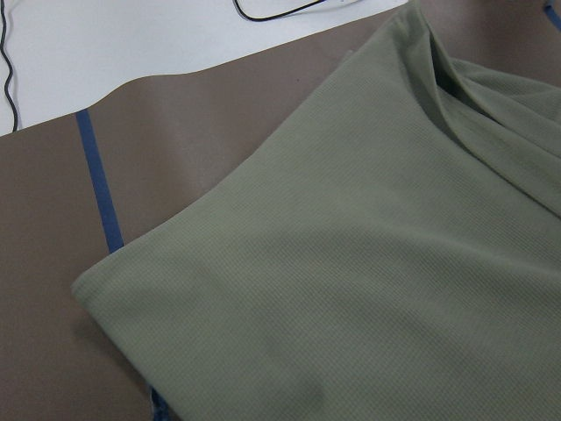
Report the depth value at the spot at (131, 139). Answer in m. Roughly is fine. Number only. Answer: 0.30
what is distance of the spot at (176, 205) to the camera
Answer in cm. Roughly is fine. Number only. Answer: 27
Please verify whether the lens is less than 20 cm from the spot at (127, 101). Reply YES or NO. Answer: NO
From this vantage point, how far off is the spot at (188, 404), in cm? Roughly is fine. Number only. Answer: 21
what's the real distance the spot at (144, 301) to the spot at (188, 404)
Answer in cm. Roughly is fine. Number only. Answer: 6
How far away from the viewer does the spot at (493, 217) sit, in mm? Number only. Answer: 257
